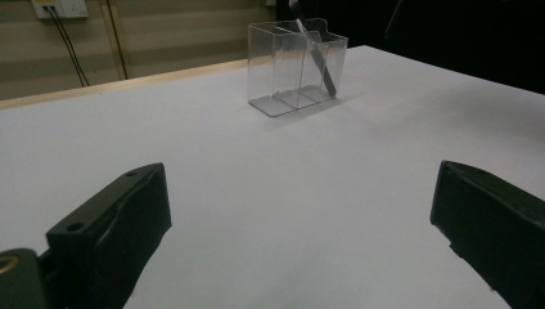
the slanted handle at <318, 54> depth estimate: 34.4 cm
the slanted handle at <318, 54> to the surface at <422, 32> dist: 84.9 cm
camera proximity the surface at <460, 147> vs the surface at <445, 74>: The surface at <460, 147>
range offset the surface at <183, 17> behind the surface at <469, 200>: 132.1 cm
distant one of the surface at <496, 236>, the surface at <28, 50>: The surface at <28, 50>
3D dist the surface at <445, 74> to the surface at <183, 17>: 127.6 cm
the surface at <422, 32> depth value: 97.7 cm
